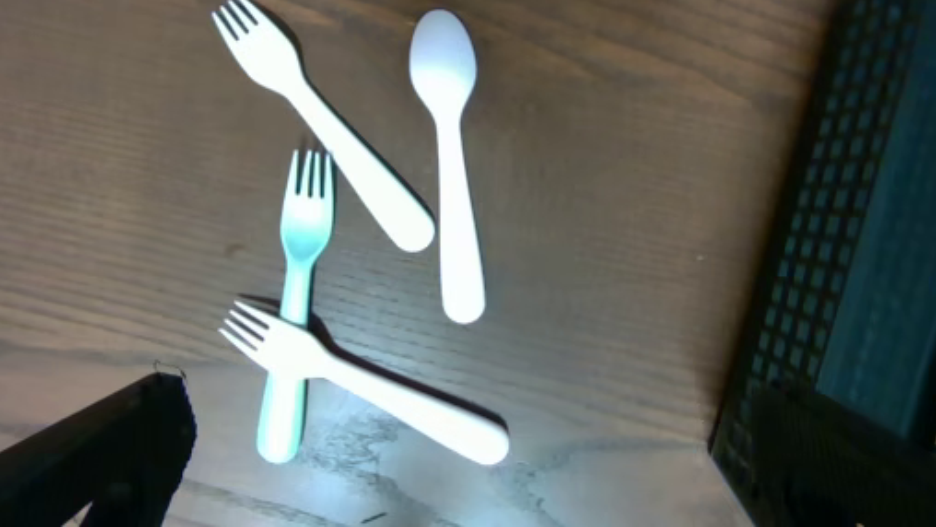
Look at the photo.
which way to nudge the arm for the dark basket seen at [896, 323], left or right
right
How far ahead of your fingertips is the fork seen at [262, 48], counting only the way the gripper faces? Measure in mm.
approximately 230 millimeters
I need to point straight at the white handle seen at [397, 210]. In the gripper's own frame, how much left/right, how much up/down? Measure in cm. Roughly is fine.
3 centimeters to the left; 7 centimeters down
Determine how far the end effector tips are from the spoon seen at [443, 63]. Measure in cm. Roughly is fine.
approximately 23 centimeters
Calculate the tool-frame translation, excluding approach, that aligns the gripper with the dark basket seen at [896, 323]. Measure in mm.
233 millimeters to the right; 129 millimeters down
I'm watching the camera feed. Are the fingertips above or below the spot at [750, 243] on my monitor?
below
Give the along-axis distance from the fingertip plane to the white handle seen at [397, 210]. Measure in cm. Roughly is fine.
approximately 20 centimeters
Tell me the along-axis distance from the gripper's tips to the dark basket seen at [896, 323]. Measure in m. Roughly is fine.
approximately 0.19 meters
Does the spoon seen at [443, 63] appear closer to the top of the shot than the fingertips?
yes
